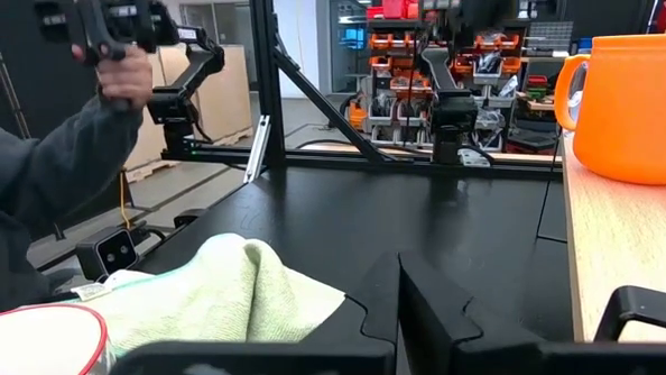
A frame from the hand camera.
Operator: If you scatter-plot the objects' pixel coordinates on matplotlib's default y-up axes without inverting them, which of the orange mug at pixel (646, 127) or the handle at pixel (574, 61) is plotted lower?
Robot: the handle
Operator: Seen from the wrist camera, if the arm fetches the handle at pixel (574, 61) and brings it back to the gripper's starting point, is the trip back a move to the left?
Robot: yes
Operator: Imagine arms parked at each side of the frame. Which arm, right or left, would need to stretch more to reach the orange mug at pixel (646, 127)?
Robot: left
